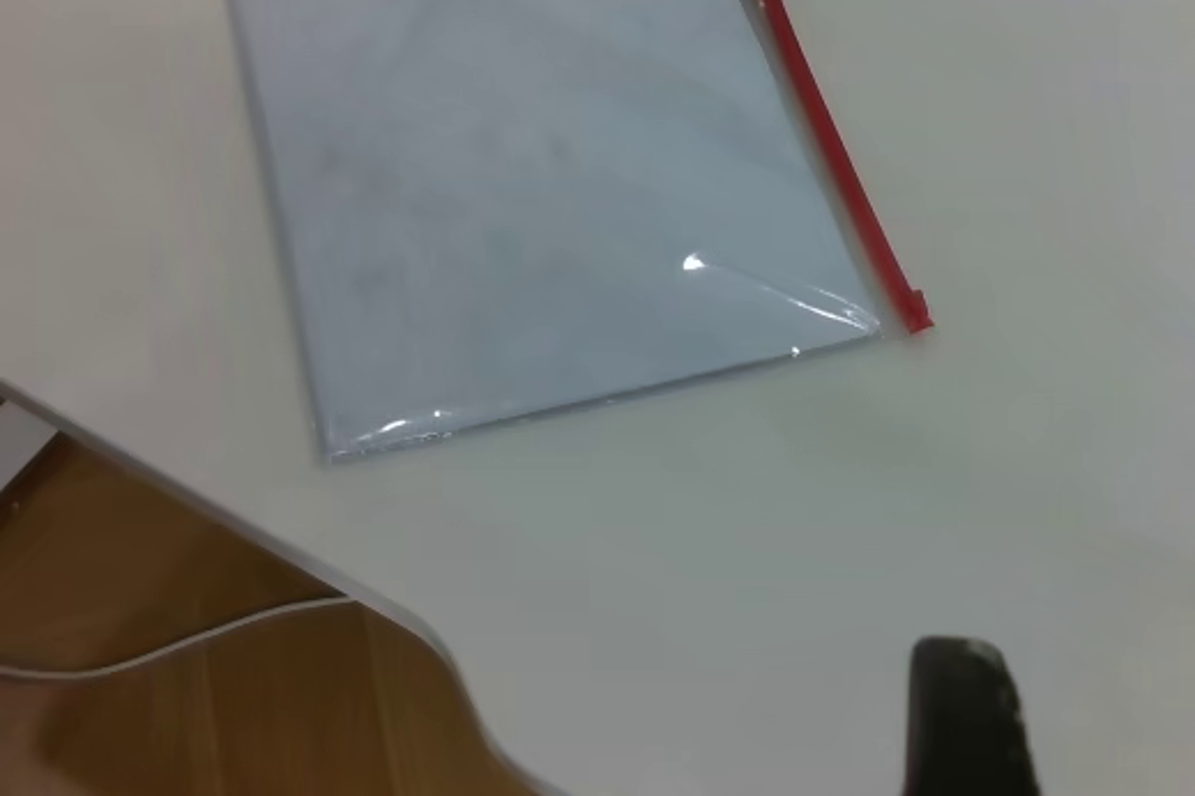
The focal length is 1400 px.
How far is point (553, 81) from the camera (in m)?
0.60
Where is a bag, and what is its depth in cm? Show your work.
Pixel: (530, 134)
Opposite edges: (266, 167), (799, 50)
Span in the image = √((799 − 266)² + (167 − 50)²) = 546 px
Real span ≈ 23.2 cm
Distance = focal length × real span / span in the image = 1400 × 23.2 / 546 = 59.5 cm
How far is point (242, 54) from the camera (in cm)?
59.6
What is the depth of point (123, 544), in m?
1.38
